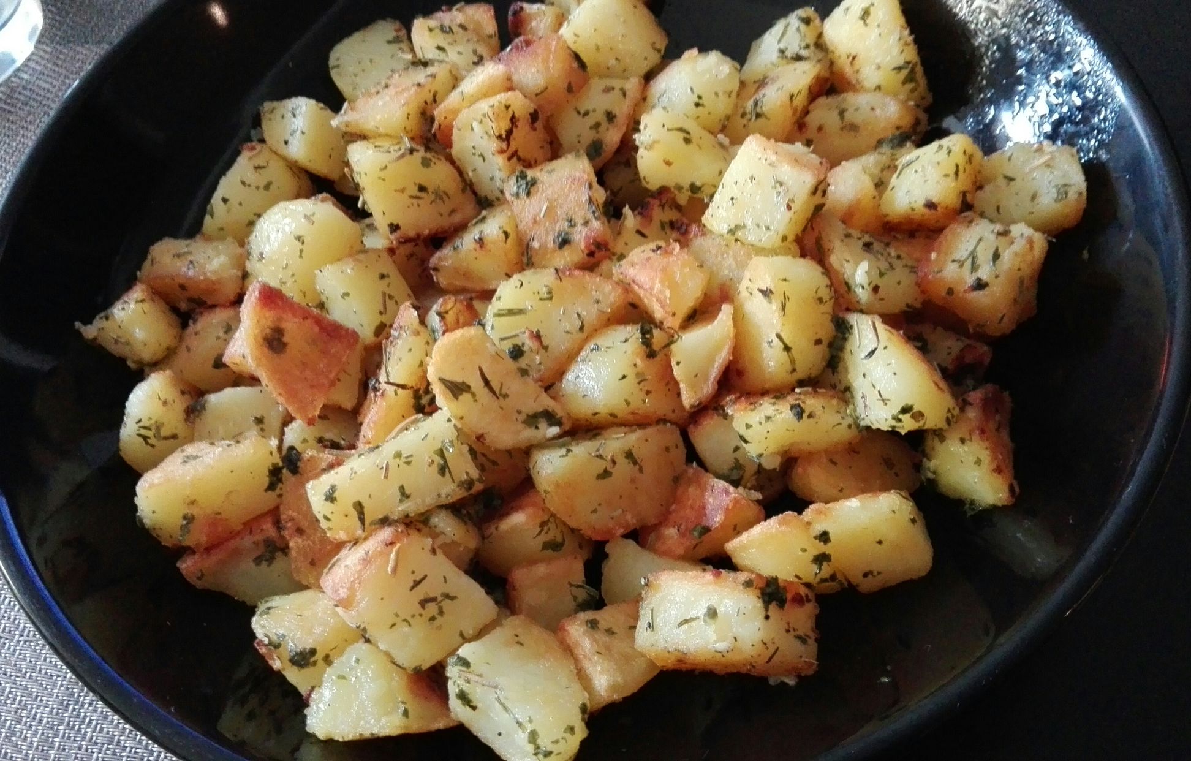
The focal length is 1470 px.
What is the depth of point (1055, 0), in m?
0.350
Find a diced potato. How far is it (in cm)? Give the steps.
Pixel: (729, 623)
Edge pixels: (641, 613), (817, 633)
Span in the image = √((817 − 641)² + (633 − 613)²) = 177 px
Physical span ≈ 3.5 cm
Depth = focal length × physical span / span in the image = 1470 × 3.5 / 177 = 29.1 cm
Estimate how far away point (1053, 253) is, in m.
0.335
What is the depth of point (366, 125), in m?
0.371
